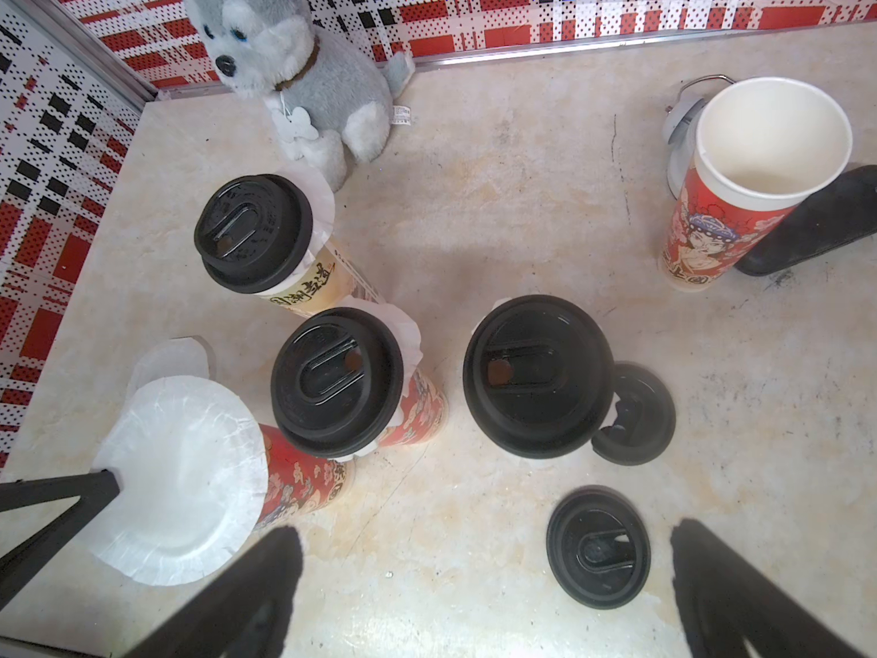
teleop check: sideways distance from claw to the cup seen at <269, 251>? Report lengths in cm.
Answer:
Maybe 15.4 centimetres left.
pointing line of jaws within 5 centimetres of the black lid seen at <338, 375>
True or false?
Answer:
false
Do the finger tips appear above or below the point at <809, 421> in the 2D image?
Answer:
In the 2D image, the finger tips are below the point at <809, 421>.
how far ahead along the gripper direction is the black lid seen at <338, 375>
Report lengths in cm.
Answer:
Approximately 13.9 centimetres.
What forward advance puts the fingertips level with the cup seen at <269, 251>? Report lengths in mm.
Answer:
206 millimetres ahead.
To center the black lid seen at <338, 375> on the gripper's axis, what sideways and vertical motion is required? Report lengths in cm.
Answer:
Move 9.0 centimetres left and 3.8 centimetres down.
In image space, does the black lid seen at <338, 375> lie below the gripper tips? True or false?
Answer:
False.
